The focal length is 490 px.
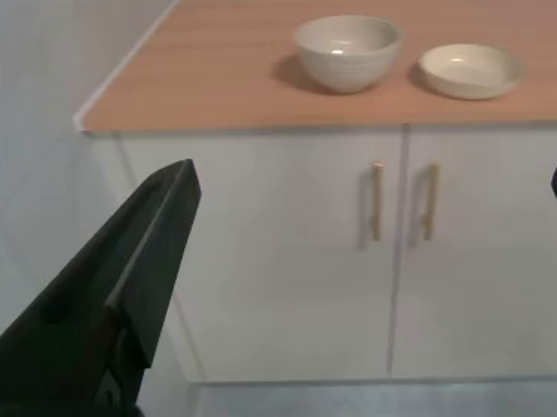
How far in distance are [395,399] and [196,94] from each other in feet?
2.677

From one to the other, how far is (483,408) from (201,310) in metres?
0.669

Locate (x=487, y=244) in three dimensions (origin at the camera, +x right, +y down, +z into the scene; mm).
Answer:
(323, 55, 713)

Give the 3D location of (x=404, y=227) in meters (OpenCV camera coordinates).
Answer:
(0.188, 0.028, 0.703)

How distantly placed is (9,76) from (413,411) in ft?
3.213

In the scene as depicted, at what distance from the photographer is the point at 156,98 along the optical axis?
2.071 ft

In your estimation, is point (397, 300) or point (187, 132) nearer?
point (187, 132)

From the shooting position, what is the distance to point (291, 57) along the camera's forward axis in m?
0.720

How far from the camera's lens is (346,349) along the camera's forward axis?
0.924 meters

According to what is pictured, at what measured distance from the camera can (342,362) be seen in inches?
37.83

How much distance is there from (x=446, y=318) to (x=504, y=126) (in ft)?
1.298

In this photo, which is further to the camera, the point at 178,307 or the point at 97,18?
the point at 178,307

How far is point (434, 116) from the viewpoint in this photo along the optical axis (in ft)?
1.844

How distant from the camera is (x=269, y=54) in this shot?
0.732 meters

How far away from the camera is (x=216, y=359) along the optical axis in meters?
0.965

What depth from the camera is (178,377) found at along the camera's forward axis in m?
0.993

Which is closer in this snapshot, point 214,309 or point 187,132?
point 187,132
